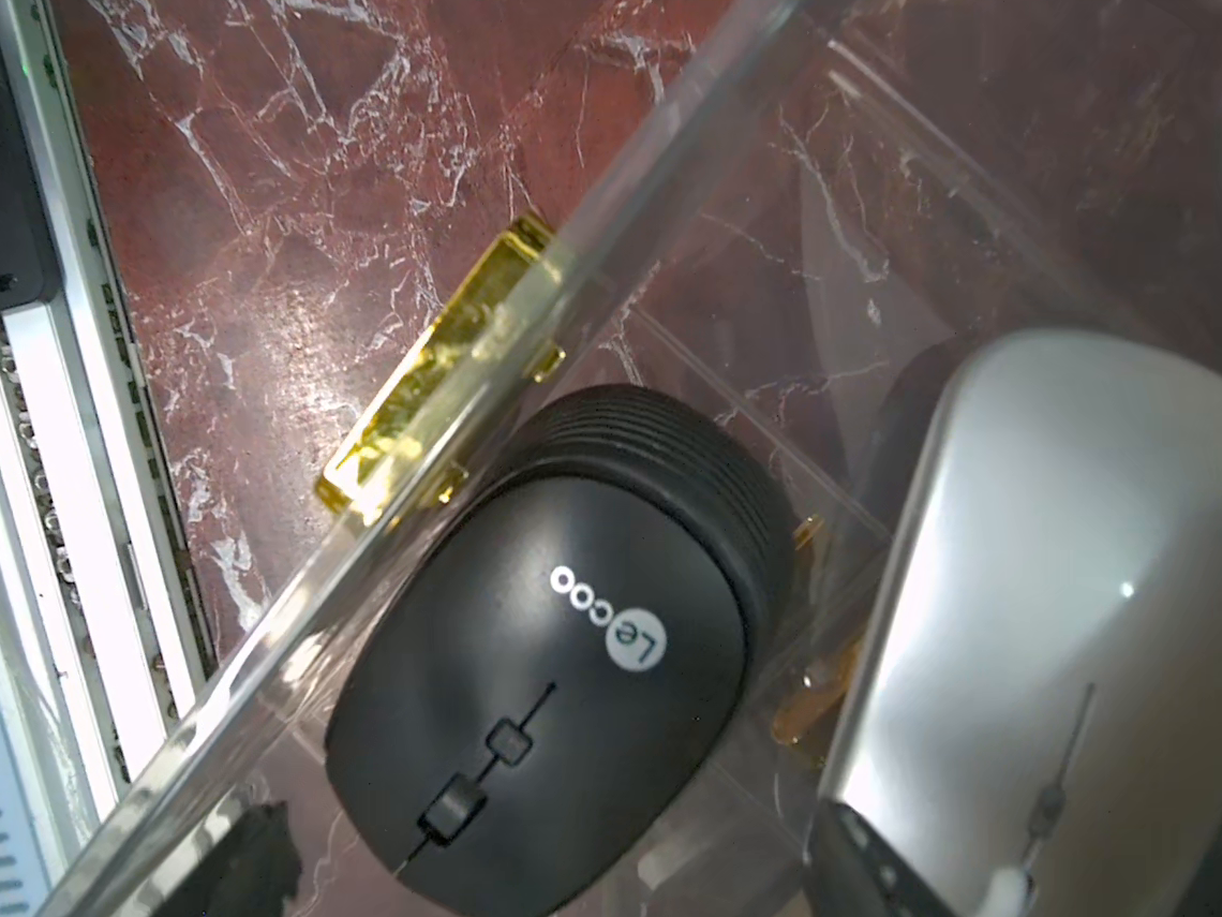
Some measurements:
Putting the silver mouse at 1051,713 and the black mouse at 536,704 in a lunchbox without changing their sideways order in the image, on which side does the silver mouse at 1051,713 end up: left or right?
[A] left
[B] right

B

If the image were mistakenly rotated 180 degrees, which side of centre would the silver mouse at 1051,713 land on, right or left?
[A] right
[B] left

B

